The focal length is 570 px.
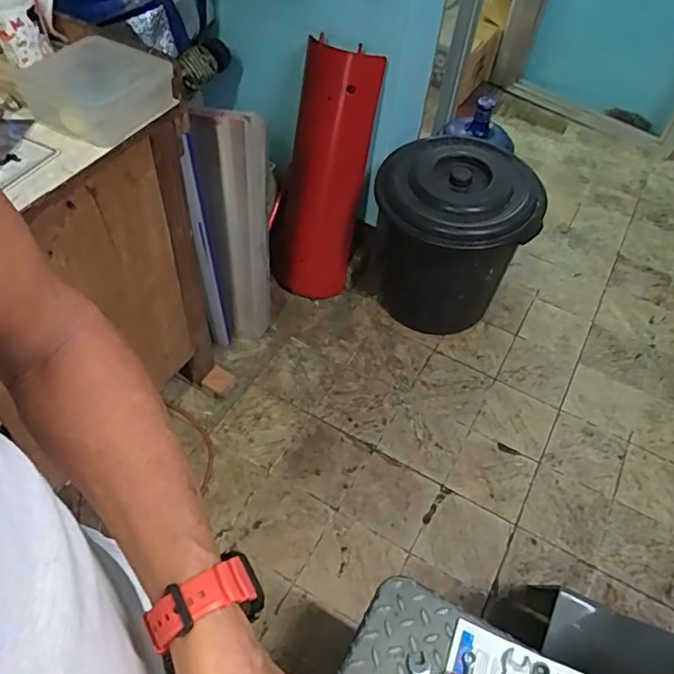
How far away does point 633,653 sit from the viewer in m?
0.92

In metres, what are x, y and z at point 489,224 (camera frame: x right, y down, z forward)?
(0.396, -0.293, 1.484)

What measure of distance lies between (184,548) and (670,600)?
149.6cm

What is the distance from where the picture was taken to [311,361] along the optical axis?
5.828 ft

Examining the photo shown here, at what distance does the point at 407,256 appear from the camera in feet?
5.39

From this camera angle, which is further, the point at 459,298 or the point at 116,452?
the point at 459,298

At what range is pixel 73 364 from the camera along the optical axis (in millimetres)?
336

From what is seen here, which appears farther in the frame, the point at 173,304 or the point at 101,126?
the point at 173,304

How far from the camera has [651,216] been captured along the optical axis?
95.79 inches

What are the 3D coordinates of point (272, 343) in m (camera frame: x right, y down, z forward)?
(-0.205, 0.020, 1.811)

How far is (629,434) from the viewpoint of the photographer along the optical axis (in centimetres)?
169.2

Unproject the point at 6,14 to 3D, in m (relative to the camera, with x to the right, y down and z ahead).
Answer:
(-0.555, -0.541, 0.959)

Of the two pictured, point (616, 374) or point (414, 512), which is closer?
point (414, 512)

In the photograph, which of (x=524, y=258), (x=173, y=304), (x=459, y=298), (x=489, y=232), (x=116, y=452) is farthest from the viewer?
(x=524, y=258)

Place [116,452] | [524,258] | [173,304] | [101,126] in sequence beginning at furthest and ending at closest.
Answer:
[524,258]
[173,304]
[101,126]
[116,452]

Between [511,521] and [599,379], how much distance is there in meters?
0.62

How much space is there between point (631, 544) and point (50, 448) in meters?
1.54

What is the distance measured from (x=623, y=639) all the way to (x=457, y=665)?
32.2 centimetres

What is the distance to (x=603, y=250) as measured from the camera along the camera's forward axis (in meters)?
2.24

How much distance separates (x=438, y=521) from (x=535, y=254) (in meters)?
1.19

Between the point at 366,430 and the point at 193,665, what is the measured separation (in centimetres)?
137.5

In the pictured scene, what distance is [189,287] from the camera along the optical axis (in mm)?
1378

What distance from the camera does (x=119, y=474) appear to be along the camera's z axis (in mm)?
324
